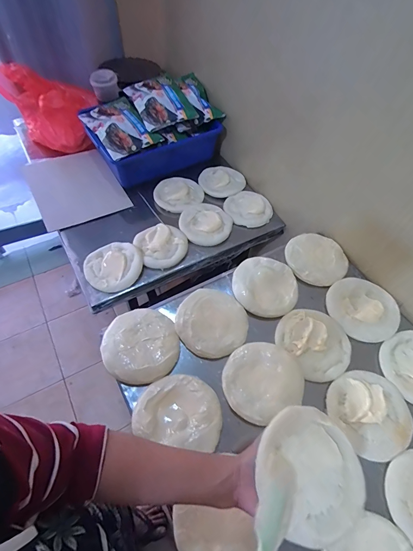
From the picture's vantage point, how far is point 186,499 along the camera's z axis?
36.7 cm

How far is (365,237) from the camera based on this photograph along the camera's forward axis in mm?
693

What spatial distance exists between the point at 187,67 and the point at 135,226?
0.638 metres

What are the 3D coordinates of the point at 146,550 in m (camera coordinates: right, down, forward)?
(-0.198, 0.915, 1.014)

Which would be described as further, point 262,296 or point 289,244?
point 289,244

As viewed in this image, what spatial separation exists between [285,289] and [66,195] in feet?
3.620

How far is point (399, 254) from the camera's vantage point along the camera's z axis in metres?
0.643

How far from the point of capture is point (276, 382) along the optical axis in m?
0.570

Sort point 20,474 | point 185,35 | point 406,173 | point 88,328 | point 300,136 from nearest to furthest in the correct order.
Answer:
1. point 20,474
2. point 406,173
3. point 300,136
4. point 185,35
5. point 88,328

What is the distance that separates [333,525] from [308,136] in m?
0.832

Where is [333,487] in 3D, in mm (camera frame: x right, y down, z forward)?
(162, 271, 389)

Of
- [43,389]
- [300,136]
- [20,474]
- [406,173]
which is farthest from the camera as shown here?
[43,389]

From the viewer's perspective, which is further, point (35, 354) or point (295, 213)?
point (35, 354)

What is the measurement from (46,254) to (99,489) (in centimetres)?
169.4

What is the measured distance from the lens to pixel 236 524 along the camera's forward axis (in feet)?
1.442

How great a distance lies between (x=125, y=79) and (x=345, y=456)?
47.61 inches

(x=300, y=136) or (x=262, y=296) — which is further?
(x=300, y=136)

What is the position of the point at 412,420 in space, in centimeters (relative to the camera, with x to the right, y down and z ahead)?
(37.5, 26.4, 55.4)

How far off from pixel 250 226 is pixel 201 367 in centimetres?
46.9

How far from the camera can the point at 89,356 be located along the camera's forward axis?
1382 millimetres

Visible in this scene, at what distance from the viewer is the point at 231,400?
54.2 centimetres

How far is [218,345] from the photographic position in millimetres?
605

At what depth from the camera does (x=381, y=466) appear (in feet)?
1.678
